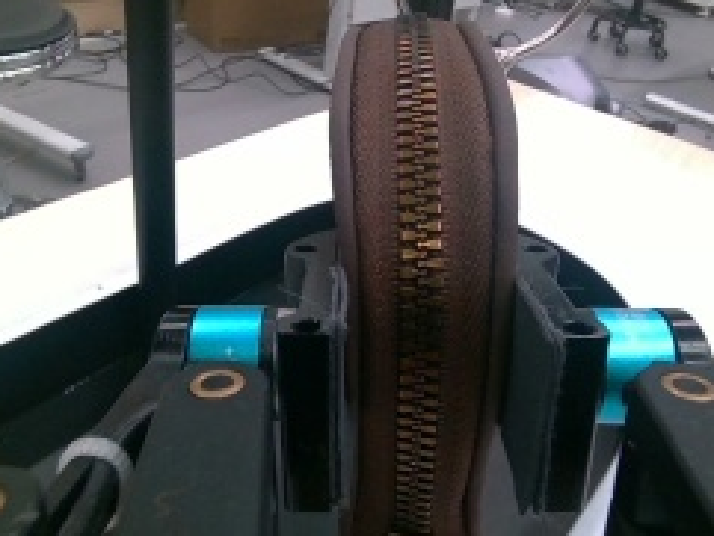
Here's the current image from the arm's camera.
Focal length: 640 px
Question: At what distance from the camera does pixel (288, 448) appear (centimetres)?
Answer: 8.5 centimetres

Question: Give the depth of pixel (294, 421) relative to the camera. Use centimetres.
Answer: 8.4 centimetres

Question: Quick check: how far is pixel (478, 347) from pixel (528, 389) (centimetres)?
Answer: 0.9 centimetres

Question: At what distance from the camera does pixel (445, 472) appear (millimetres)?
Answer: 91 millimetres

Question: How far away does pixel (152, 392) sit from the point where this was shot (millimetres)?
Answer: 81 millimetres

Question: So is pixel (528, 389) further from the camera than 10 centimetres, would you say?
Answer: no

